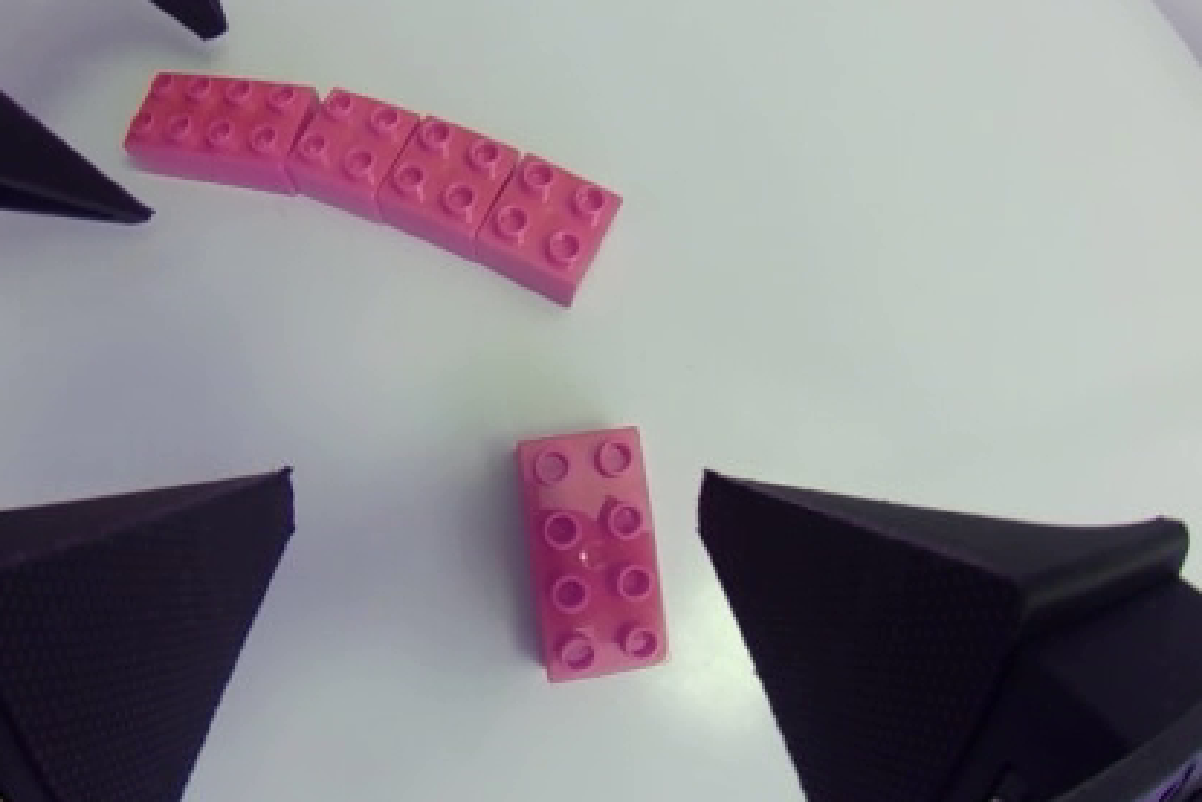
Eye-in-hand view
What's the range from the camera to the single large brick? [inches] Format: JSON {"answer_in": 6}
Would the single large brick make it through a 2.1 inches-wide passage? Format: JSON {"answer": true}
